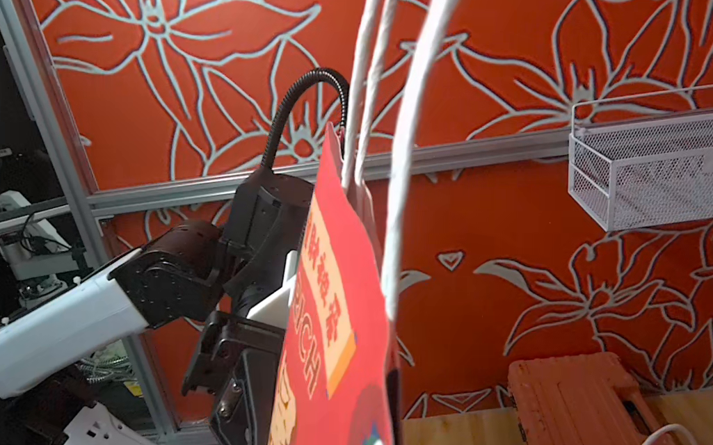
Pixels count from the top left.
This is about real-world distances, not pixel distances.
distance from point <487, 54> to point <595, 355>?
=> 20.2 inches
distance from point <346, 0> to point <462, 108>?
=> 8.1 inches
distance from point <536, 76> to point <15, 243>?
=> 35.7 inches
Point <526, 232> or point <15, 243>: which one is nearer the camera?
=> Point <526, 232>
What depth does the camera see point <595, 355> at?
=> 30.7 inches
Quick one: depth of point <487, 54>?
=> 25.1 inches
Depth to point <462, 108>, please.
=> 26.1 inches
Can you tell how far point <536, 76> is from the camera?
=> 25.2 inches
